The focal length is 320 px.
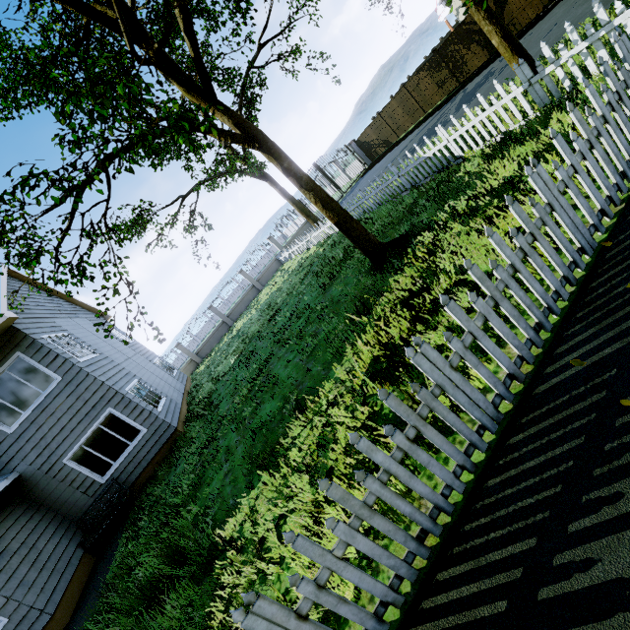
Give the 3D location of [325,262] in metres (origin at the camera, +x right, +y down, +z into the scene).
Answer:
(0.39, -1.96, 11.75)

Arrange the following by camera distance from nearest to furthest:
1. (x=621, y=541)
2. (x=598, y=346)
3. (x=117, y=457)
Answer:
(x=621, y=541), (x=598, y=346), (x=117, y=457)

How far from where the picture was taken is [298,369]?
664cm

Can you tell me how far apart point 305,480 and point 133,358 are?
14.0 meters

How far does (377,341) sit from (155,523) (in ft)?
22.8

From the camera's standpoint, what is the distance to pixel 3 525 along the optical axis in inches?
324

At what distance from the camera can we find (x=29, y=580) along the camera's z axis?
24.5 feet

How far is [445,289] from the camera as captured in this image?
14.8 feet

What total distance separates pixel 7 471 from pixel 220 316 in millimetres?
14007

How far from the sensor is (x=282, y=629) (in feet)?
6.59

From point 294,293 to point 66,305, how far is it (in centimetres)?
1164

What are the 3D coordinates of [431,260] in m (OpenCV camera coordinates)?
(1.93, -0.90, 5.20)

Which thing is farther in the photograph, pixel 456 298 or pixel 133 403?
pixel 133 403

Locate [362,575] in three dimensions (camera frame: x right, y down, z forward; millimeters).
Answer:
(334, 1823, 2205)

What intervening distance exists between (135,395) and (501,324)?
11.9 metres

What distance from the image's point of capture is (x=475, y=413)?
2.56 m

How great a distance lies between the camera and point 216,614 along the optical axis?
3539mm

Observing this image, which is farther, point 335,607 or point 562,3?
point 562,3

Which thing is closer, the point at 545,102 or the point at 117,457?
the point at 545,102

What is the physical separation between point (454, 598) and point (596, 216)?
354 cm

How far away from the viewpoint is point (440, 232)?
17.4 ft

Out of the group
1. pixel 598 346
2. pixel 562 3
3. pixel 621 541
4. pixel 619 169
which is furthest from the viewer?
pixel 562 3

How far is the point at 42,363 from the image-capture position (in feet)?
31.3
